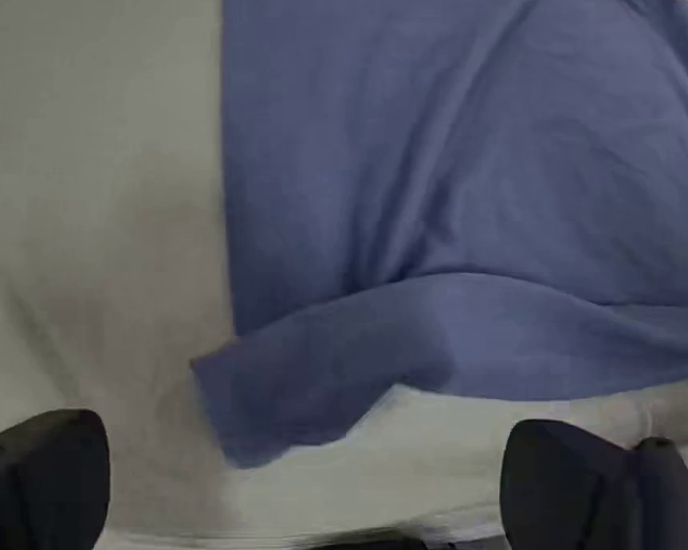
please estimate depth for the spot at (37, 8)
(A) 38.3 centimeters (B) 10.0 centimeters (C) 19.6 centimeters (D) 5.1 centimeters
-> C
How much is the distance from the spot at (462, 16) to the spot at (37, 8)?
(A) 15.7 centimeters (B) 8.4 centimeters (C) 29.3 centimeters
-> C
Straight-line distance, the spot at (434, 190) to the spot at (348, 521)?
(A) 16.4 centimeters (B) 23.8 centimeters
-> A
